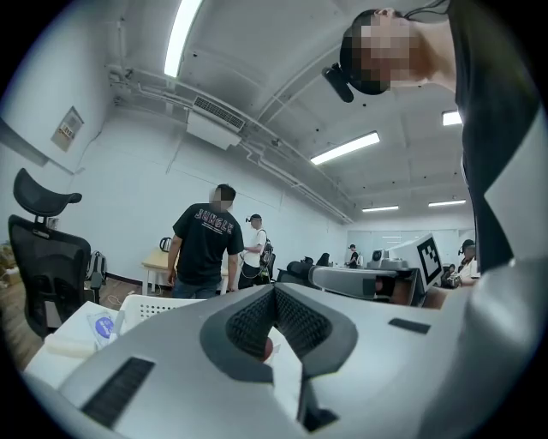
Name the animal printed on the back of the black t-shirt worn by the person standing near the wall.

No animal is plain to see there; the shirt's back shows lettering.

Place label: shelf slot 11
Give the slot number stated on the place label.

Slot 11

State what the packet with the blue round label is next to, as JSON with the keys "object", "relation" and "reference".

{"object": "packet with blue round label", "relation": "next to", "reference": "white basket"}

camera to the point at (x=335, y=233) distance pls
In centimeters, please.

The depth is 521 centimeters.

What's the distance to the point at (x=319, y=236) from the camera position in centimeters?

That's 449 centimeters.

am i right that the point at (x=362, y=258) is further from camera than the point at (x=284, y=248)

Yes.

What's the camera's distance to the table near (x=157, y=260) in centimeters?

Its depth is about 114 centimeters.

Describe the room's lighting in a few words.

Bright, from white ceiling strip lights

